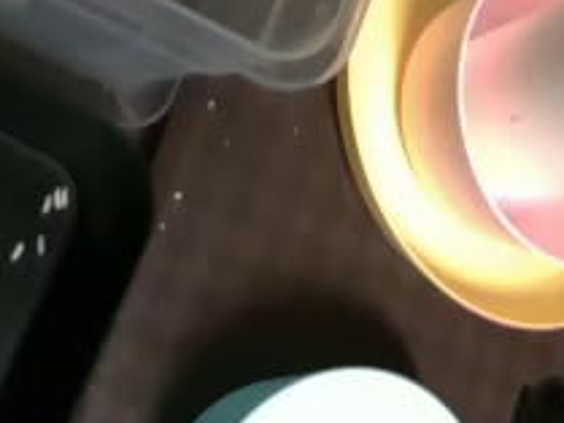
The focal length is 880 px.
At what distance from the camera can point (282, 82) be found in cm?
21.2

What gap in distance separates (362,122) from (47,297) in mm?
134

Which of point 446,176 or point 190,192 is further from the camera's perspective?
point 446,176

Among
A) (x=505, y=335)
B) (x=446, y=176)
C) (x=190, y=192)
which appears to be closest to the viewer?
(x=190, y=192)

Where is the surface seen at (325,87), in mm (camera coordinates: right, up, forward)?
(15, 48, 339)

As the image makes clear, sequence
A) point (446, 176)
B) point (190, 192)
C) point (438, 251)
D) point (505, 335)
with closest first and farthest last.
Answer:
point (190, 192) < point (446, 176) < point (438, 251) < point (505, 335)

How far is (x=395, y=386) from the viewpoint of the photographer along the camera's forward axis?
0.30 metres

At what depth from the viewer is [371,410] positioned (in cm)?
31.8

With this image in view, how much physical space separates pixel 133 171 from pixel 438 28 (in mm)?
136

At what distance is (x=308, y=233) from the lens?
33.5 centimetres

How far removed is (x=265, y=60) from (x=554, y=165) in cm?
14.5

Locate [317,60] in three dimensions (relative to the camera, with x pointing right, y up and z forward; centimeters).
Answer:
(0.8, 3.7, 21.5)

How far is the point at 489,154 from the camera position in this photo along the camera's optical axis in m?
0.33

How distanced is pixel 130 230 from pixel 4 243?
41 mm

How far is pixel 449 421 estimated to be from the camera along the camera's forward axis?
31.1 cm

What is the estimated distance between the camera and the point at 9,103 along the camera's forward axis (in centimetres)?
26.6

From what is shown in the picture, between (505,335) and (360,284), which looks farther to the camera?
(505,335)

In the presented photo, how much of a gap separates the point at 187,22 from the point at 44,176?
0.10 m

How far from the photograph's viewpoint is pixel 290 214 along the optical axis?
33.0 cm

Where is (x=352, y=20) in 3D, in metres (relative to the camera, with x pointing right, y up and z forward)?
(0.017, 0.047, 0.218)

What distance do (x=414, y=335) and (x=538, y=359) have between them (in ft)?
0.22

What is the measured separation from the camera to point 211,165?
31.3 cm
